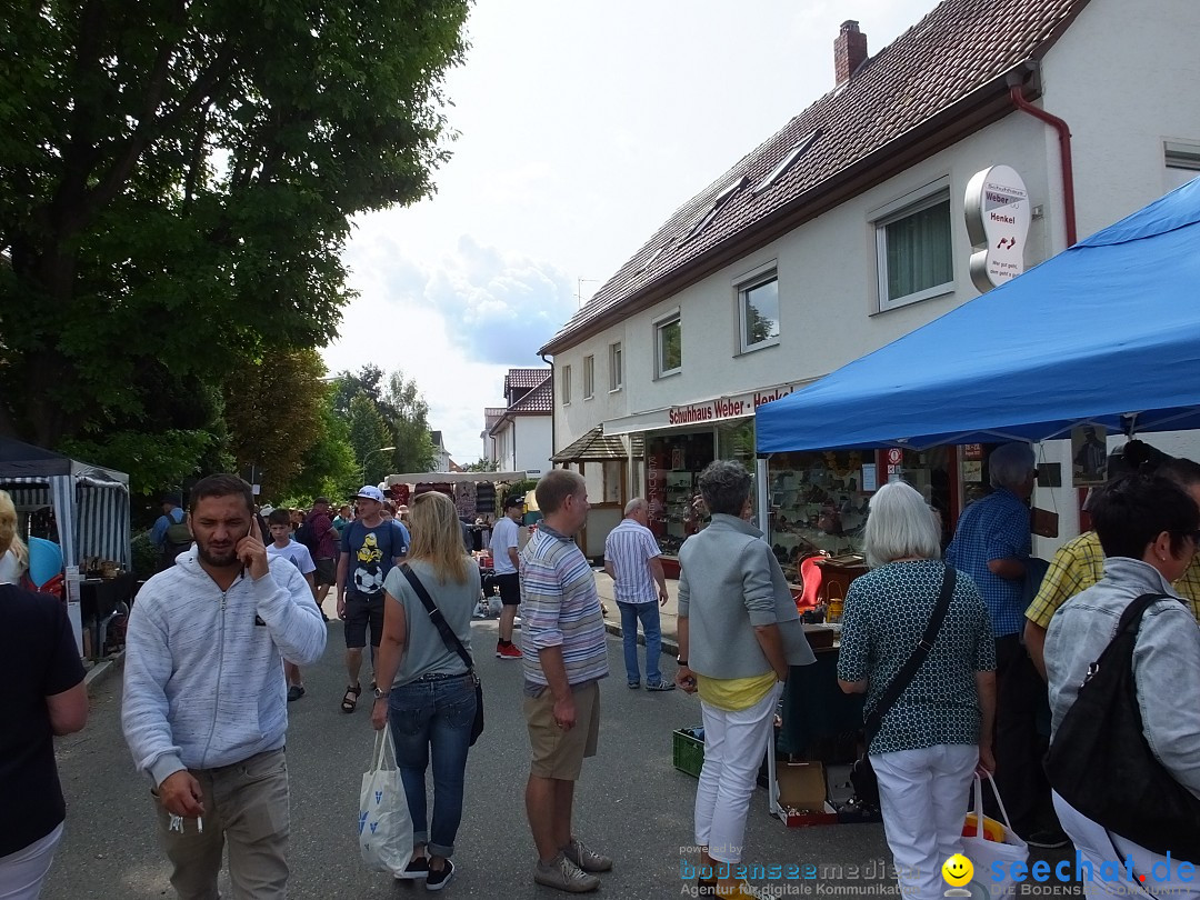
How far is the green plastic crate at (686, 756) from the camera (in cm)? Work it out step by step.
Endpoints: (695, 726), (695, 779)
Physical span: about 33.1 cm
Apparent span = 779 - 726 = 53 px
Focal length: about 820 px
Distance = focal length * physical span / apparent span = 820 * 33.1 / 53 = 512.1 cm
